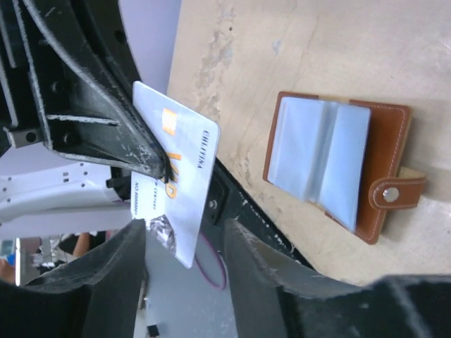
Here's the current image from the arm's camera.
Input: Does moving the brown leather card holder at column 391, row 183 to the image centre require decreasing its x-coordinate?
Output: Yes.
Input: With x increasing rightward, is the step dx from the image centre to the brown leather card holder at column 391, row 183 positive?
Output: Yes.
